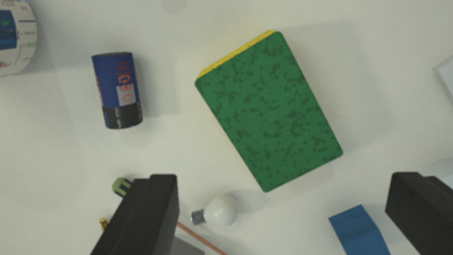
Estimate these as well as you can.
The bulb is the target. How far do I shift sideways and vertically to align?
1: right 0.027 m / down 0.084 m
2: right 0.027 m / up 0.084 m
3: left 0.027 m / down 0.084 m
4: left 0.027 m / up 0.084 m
3
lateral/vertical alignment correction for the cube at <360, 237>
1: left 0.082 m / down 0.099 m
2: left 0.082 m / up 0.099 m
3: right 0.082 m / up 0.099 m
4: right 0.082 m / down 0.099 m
4
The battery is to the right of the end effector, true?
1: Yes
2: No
2
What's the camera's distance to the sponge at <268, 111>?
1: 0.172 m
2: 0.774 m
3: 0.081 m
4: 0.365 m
1
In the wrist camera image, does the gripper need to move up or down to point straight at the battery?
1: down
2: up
2
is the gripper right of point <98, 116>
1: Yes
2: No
1
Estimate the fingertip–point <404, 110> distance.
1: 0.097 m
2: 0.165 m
2
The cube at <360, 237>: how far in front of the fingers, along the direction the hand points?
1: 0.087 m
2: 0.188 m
1
